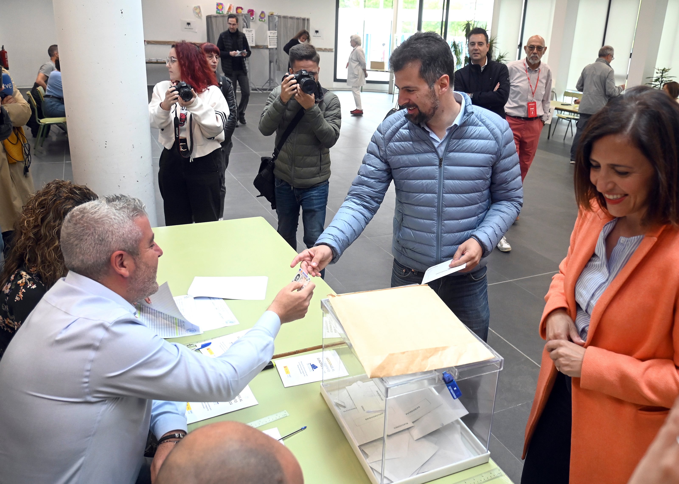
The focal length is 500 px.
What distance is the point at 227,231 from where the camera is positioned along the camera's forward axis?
2842mm

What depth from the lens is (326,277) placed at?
391cm

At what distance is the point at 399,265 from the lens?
216 centimetres

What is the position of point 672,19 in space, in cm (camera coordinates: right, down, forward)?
(655, -439, 988)

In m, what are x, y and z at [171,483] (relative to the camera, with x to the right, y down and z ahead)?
(-0.24, 0.35, 0.73)

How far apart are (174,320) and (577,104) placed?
10.3 m

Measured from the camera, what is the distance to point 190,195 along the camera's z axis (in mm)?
3408

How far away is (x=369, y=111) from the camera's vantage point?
11.6m

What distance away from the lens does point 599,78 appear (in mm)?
7301

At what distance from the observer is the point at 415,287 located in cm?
151

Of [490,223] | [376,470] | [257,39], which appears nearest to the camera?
[376,470]

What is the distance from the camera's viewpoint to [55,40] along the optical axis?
1249 centimetres

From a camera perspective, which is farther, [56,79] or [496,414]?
[56,79]

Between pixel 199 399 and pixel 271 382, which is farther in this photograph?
pixel 271 382

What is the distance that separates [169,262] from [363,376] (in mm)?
1466

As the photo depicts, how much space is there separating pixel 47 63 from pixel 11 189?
5714mm

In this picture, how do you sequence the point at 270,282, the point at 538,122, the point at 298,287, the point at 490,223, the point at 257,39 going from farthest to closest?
the point at 257,39, the point at 538,122, the point at 270,282, the point at 490,223, the point at 298,287

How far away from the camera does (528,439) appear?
153 centimetres

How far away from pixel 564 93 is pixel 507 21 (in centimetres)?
385

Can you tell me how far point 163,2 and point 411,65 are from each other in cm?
1340

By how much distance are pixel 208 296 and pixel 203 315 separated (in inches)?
6.0

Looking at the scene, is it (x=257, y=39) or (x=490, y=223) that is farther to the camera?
(x=257, y=39)

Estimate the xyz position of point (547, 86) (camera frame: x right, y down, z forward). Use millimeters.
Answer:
(2053, -1533, 4957)
